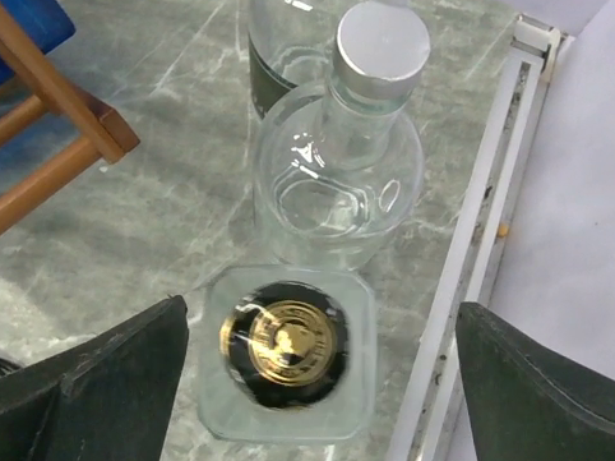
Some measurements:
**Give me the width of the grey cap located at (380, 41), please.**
0.031 metres

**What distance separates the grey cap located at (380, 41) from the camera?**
0.188 metres

